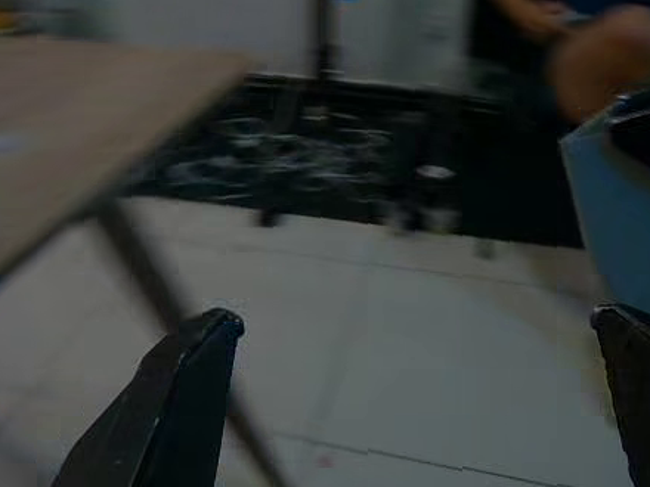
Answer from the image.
Operator: Now determine: the spot at (3,188) or the spot at (71,470), which is farther from the camera?
Robot: the spot at (3,188)
Operator: Now determine: the spot at (182,357) or the spot at (0,436), which is farther from the camera?
Robot: the spot at (0,436)
Operator: Depth reading at the spot at (176,437)?
Robot: about 7.7 cm
Operator: Check whether the distance from the camera to the spot at (129,408) exceeds 20 cm. Return a boolean.
Robot: false
Operator: i need the depth for the spot at (647,365)
Robot: about 8.6 cm
